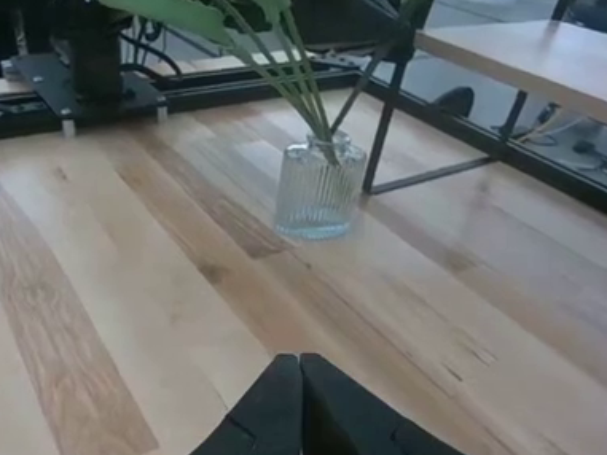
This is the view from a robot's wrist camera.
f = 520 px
[request] Give me the width of the vase, please. I need it in centimetres. Answer in JSON.
[reply] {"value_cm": 7}
[request] What is the depth value of the vase, in centimetres? Answer in JSON.
[reply] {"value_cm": 40}
